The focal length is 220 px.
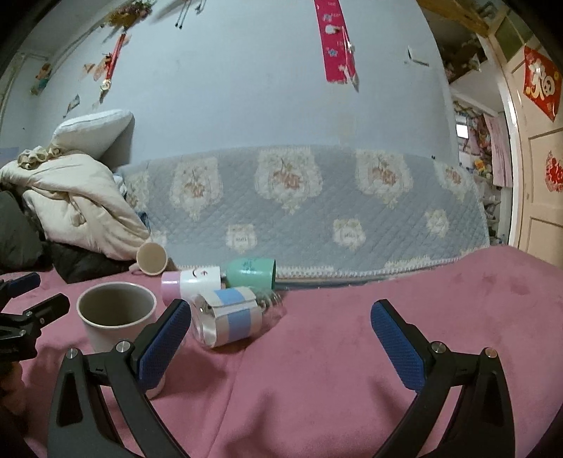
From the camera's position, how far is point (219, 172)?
62.2 centimetres

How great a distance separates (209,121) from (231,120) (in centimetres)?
8.5

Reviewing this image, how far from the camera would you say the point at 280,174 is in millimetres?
598

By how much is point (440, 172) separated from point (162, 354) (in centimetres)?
79.9

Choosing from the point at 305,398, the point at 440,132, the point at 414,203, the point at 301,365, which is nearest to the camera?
the point at 305,398

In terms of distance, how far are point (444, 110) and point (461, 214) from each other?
17.85 inches

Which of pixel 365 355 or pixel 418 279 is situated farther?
pixel 418 279

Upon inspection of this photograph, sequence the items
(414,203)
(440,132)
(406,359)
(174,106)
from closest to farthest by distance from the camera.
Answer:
1. (406,359)
2. (414,203)
3. (440,132)
4. (174,106)

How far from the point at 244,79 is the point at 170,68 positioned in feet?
1.28

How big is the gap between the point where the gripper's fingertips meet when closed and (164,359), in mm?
78

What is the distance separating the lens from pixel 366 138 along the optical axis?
0.65 meters

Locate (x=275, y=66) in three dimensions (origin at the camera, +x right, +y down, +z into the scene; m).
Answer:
(-0.022, -0.635, 0.620)

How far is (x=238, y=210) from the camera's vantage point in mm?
605

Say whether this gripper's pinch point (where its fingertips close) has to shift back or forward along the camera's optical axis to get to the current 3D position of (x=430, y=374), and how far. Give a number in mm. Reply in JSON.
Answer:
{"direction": "back", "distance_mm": 78}

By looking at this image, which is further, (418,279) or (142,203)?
(142,203)

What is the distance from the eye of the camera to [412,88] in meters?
0.58

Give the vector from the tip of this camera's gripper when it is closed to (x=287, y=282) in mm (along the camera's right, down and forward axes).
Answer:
(14, 70, 380)

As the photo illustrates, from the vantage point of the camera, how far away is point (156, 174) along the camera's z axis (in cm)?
64.9

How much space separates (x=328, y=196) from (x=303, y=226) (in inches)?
4.36

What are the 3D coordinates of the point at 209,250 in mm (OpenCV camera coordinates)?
(-202, 35, 583)

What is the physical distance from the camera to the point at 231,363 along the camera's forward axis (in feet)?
0.75

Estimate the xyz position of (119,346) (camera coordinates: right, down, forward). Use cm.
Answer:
(-6.6, 4.4, 6.2)

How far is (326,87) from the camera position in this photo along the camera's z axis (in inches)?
24.53

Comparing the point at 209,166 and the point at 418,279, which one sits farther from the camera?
the point at 209,166

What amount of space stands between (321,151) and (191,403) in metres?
0.64

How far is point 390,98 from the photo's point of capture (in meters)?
0.60

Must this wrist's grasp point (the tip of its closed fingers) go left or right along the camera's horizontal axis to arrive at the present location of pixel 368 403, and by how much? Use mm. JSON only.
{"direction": "right", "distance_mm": 80}
